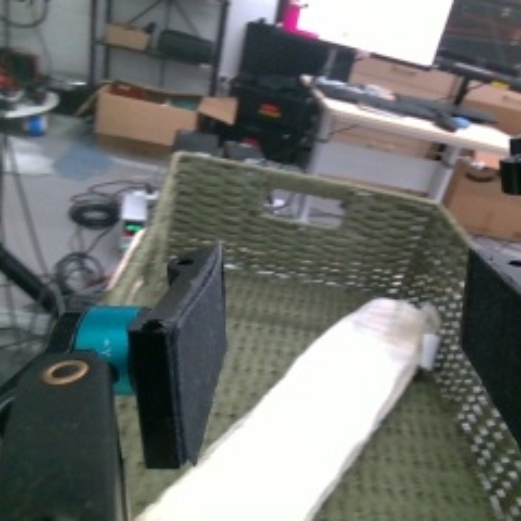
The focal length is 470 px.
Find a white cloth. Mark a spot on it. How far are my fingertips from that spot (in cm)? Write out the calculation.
Where the fingertips would meet: at (340, 291), depth ≈ 11.4 cm
White cloth: at (270, 472), depth ≈ 27.2 cm
Forward = object depth − fingertip depth = 27.2 − 11.4 = 15.8 cm
Right of the fingertips ≈ -2.7 cm
Down from the fingertips ≈ 11.5 cm
Distance = √(forward² + right² + down²) = √(15.8² + (-2.7)² + 11.5²) = 19.7 cm
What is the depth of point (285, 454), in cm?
28.5
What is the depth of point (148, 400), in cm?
7.2
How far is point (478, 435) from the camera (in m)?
0.335
